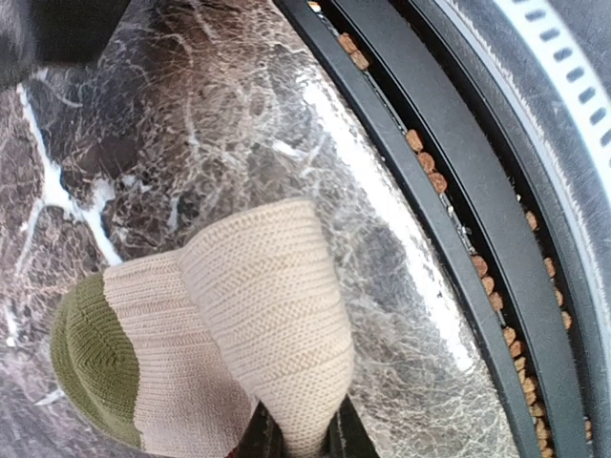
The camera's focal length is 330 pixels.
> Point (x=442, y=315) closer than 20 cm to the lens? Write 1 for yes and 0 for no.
1
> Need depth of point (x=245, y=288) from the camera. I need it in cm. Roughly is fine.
Roughly 7 cm from the viewpoint.
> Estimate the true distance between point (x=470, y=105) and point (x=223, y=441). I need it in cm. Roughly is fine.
roughly 15 cm
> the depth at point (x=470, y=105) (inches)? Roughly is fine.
I'd say 4 in.
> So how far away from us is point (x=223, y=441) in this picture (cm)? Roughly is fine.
It's roughly 9 cm from the lens.
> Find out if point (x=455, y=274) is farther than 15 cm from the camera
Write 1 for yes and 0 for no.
0
